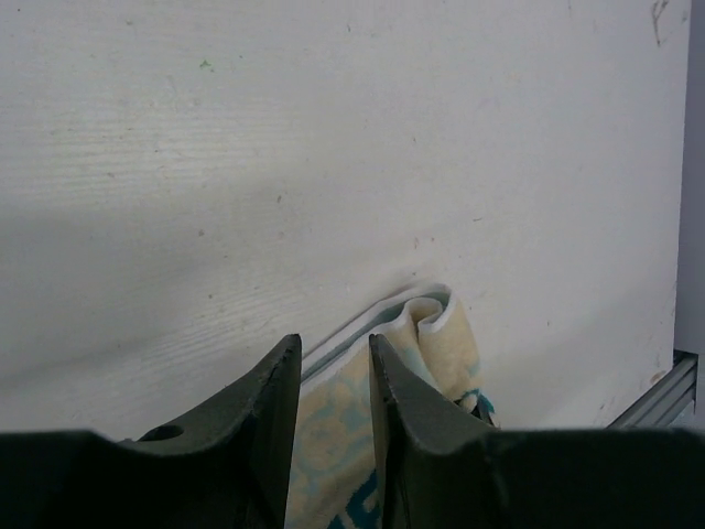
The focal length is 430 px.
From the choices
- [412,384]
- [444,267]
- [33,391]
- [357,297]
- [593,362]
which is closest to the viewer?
[412,384]

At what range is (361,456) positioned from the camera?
26.6 cm

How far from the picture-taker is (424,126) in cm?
27.7

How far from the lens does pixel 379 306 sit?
27.2 centimetres

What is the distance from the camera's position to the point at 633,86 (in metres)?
0.435

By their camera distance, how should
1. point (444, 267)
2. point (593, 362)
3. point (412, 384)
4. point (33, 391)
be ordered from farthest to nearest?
1. point (593, 362)
2. point (444, 267)
3. point (33, 391)
4. point (412, 384)

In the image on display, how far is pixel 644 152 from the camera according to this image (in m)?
0.468

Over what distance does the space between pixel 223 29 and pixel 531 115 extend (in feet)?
0.811

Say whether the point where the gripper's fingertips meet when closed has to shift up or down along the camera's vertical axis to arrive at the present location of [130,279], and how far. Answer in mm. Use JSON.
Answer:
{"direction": "up", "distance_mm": 19}

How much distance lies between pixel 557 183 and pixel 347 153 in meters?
0.222

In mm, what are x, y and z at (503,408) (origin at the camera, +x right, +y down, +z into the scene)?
(124, 120, 366)

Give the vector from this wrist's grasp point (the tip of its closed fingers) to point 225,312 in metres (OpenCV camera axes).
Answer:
(-0.059, -0.002, 0.066)

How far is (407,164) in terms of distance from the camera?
0.272 m

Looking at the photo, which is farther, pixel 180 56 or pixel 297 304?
pixel 297 304

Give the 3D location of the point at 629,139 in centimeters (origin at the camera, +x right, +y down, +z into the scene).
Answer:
(28.2, -13.4, 44.3)

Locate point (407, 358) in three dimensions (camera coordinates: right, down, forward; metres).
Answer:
(0.030, 0.057, 0.271)

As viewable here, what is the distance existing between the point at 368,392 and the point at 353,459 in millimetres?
41

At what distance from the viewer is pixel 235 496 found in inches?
2.51

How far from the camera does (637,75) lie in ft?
1.433

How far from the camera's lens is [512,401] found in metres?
0.373

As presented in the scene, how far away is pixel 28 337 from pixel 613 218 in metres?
0.486

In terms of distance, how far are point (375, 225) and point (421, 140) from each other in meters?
0.065

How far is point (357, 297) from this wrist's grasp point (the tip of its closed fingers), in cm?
11.3

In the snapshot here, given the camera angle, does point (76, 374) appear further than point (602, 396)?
No

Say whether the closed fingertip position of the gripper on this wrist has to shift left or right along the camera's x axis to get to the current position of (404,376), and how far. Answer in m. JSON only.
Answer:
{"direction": "right", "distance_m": 0.019}

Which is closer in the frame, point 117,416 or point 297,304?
point 117,416

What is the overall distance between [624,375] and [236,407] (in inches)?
21.51
